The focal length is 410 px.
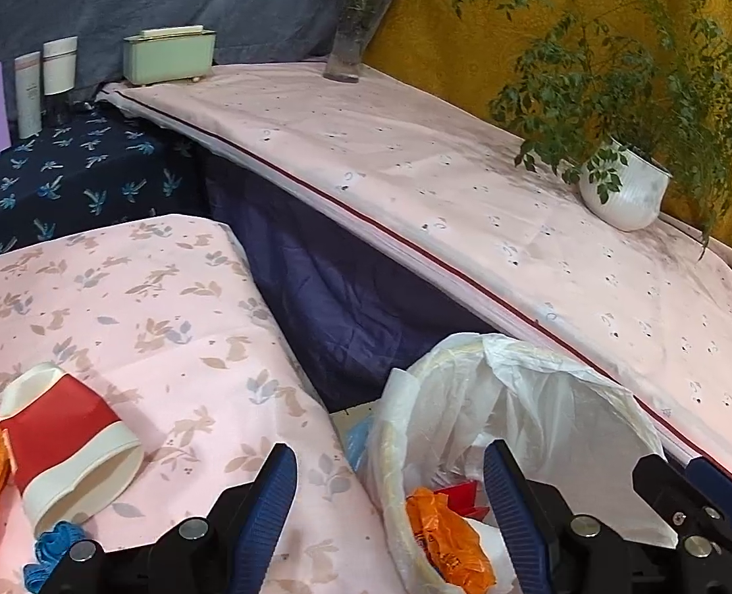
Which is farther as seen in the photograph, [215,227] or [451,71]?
[451,71]

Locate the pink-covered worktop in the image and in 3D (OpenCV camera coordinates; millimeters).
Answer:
(176,323), at (-143, 17, 281)

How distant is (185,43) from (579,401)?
0.907 metres

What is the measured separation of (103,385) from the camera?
230mm

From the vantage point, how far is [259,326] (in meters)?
0.302

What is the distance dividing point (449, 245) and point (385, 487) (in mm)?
241

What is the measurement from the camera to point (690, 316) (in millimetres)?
440

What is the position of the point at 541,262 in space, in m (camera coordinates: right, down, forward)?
(0.189, -0.041, 0.410)

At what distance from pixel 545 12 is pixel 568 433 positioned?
88.5 centimetres

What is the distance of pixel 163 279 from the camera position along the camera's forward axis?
31.7 cm

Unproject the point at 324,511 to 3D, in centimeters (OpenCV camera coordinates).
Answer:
(-2.4, 11.7, 20.1)

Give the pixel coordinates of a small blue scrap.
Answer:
[54, 547]

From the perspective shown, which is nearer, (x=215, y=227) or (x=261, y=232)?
(x=215, y=227)

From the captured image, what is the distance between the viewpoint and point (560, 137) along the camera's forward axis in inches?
21.73

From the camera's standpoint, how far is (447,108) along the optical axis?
3.094 feet

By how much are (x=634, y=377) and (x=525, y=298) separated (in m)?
0.126

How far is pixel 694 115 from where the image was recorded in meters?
0.418

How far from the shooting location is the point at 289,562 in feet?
0.578

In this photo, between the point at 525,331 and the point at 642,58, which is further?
the point at 642,58
